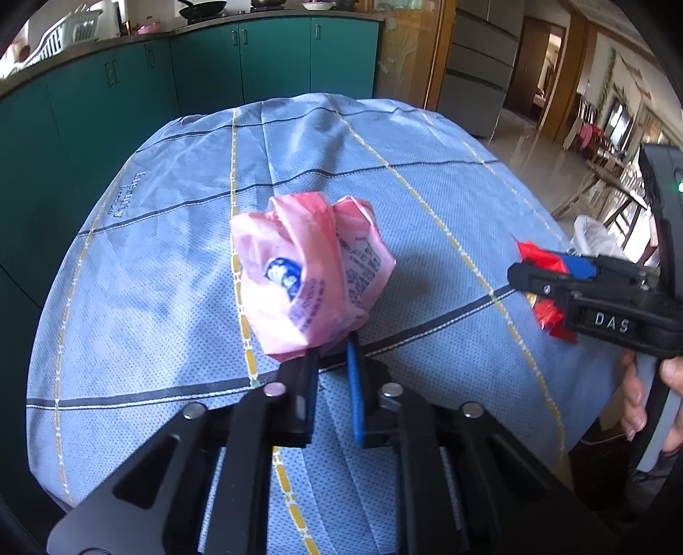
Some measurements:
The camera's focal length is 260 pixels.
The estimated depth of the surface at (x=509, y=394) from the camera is 4.5in.
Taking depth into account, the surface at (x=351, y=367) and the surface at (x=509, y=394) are 4.2in apart.
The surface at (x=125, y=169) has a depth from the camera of 9.6in.
